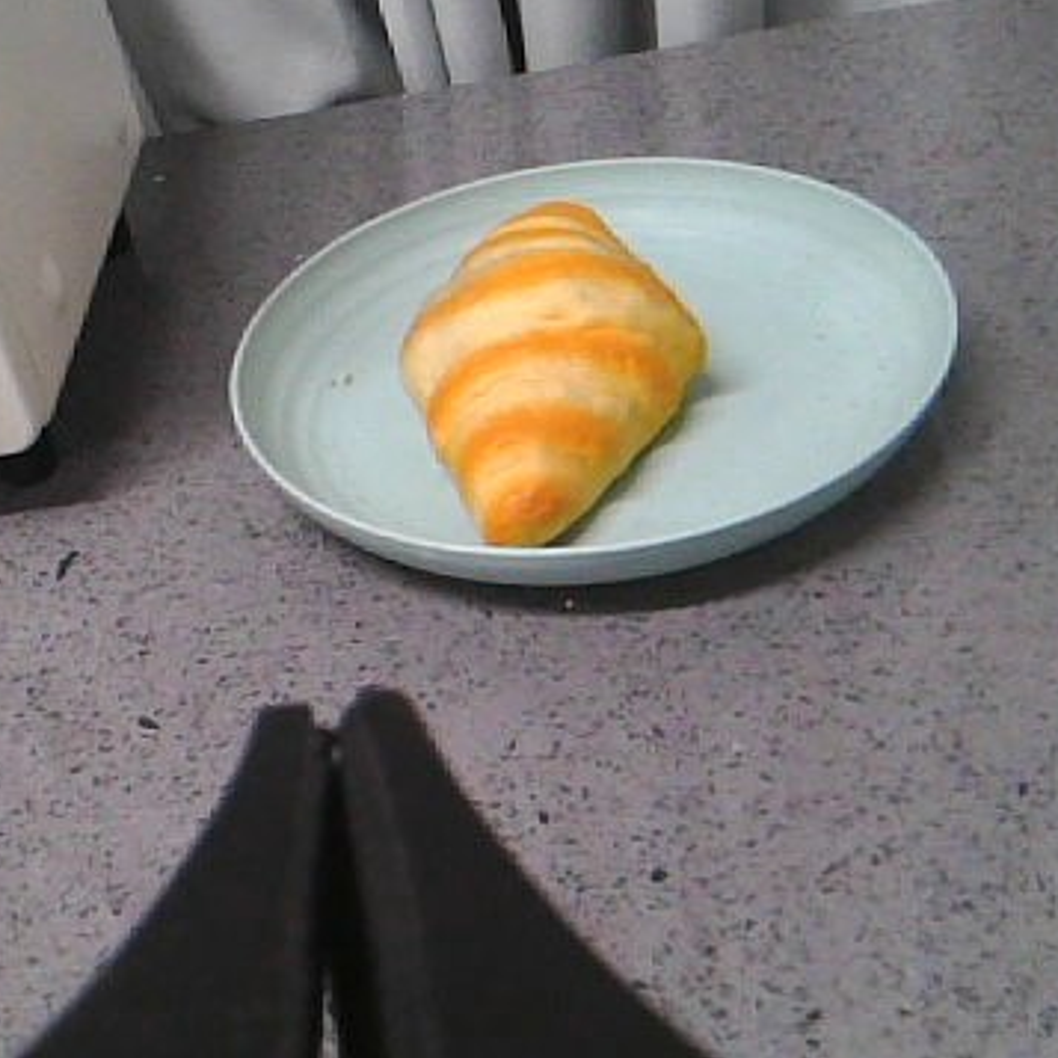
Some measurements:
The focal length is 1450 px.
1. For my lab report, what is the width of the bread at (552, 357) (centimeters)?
7.6 cm
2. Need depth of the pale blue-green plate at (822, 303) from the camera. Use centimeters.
42.9 cm
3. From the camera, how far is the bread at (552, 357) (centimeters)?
37.3 cm
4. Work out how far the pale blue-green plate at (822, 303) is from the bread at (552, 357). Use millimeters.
105 mm
